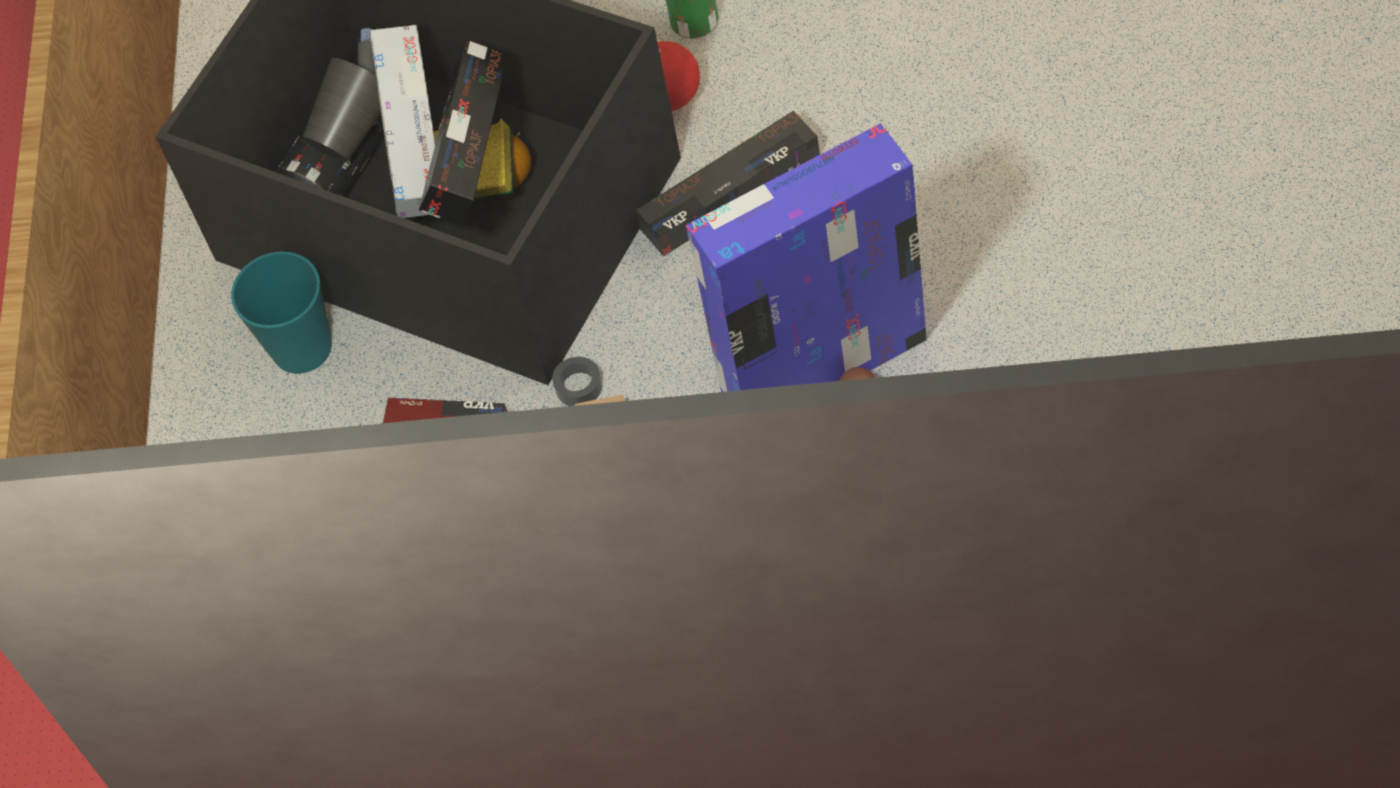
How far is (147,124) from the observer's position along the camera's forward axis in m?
3.150

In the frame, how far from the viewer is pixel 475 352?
8.931 feet

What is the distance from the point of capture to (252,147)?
2.809 meters

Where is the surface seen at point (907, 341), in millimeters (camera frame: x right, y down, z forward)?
(205, -52, 2666)

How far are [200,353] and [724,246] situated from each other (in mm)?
657

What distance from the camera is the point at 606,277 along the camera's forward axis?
275.3cm

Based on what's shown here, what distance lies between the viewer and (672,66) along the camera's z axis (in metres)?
2.812

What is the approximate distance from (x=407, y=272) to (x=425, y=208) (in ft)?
0.233

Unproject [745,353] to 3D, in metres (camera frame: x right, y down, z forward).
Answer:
(0.043, -0.038, 2.528)

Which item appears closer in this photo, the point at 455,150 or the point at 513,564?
the point at 513,564

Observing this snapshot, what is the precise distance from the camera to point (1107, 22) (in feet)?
9.382

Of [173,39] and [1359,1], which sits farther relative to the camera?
[173,39]

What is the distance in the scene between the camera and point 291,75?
2.832 metres

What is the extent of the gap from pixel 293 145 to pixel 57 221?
0.253m

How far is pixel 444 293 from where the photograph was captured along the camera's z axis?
2639mm

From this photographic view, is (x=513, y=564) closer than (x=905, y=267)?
Yes

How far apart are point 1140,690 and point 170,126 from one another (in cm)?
107.9
